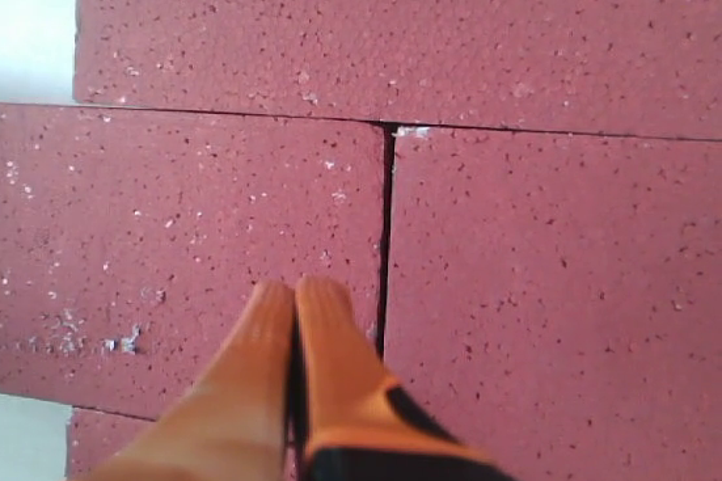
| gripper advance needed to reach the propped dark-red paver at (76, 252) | 5.1 in |
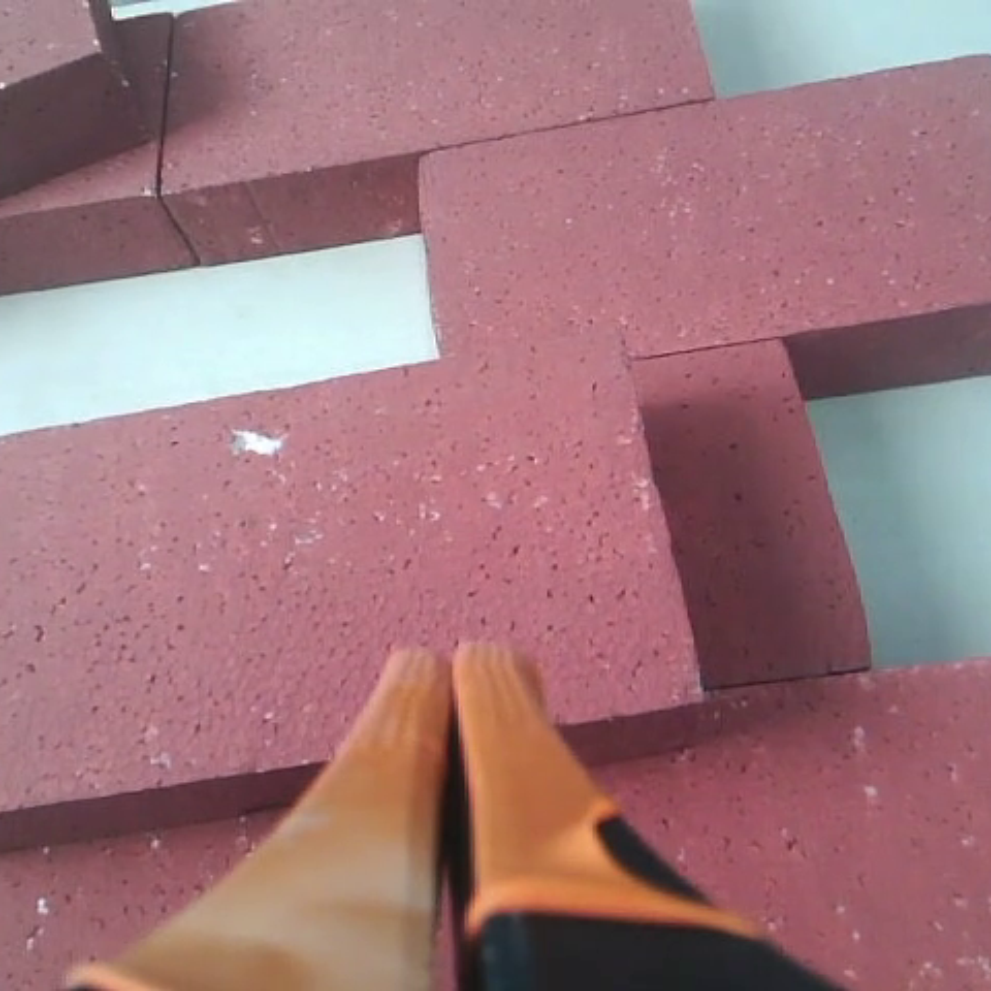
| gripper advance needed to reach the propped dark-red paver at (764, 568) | 7.3 in |
